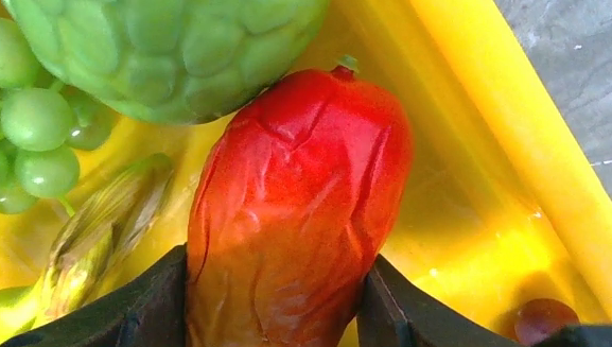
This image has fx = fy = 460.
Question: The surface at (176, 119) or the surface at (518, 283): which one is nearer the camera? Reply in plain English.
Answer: The nearer to the camera, of the surface at (176, 119) and the surface at (518, 283), is the surface at (176, 119).

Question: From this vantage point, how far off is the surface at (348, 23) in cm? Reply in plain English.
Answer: Relative to the camera, the surface at (348, 23) sits at a depth of 14.2 centimeters.

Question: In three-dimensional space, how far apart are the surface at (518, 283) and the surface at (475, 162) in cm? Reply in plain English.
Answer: The surface at (518, 283) and the surface at (475, 162) are 4.7 centimeters apart.

